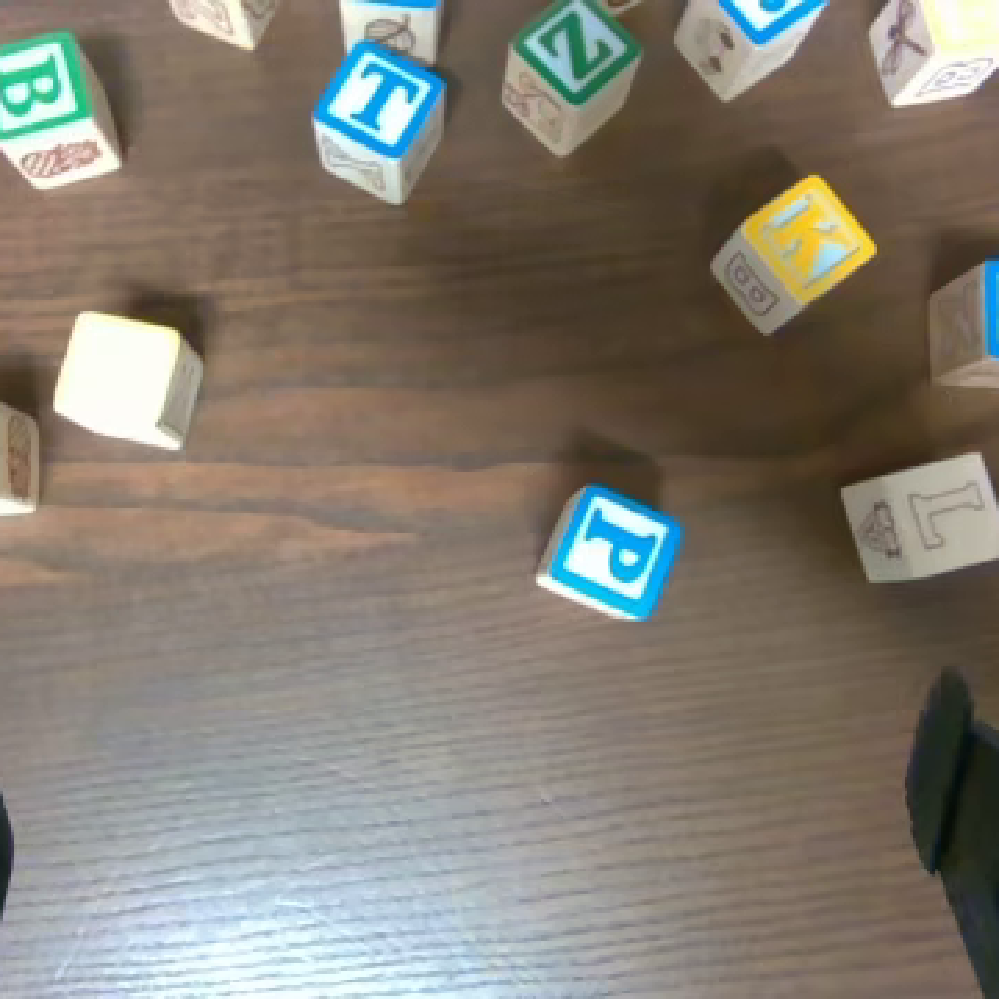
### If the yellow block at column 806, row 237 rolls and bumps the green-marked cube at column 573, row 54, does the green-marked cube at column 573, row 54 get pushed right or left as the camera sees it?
Left

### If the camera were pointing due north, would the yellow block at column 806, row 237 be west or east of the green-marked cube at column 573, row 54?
East

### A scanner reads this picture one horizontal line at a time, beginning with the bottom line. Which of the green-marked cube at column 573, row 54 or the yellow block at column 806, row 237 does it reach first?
The yellow block

